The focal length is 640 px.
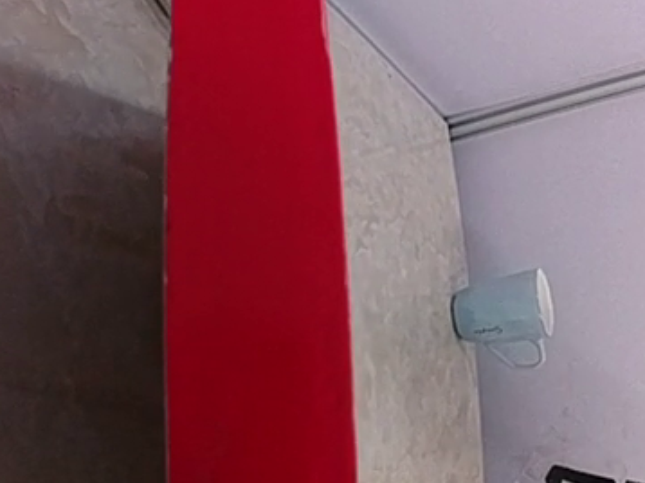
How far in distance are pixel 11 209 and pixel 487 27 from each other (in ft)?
2.089

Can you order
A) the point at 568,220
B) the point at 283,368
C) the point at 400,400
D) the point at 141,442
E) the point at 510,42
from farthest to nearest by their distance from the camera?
the point at 568,220 → the point at 510,42 → the point at 400,400 → the point at 141,442 → the point at 283,368

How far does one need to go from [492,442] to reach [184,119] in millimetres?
855

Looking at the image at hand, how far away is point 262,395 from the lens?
7.2 centimetres

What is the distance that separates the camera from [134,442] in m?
0.305

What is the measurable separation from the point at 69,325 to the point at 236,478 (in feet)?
0.807

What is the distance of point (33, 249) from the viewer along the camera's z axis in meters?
0.278

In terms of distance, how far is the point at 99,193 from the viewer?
0.321 metres

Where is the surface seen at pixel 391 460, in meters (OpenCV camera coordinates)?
(0.065, 0.196, 0.549)

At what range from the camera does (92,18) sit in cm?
34.1

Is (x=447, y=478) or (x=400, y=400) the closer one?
(x=400, y=400)

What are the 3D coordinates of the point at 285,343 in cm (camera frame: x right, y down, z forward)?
(-0.4, 1.2, 7.4)

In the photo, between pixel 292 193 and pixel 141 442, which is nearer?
pixel 292 193

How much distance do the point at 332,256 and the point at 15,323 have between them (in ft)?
0.764

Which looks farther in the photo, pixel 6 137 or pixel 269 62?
pixel 6 137

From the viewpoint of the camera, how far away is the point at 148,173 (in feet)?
1.174

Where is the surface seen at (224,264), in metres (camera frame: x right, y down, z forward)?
(-0.012, 0.003, 0.075)

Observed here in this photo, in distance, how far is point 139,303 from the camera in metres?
0.331

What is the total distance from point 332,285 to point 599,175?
0.885 meters

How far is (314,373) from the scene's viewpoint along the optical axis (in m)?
0.073

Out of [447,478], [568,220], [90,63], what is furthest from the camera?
[568,220]

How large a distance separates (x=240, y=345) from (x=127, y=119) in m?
0.307

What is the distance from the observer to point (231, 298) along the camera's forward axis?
7.4 cm
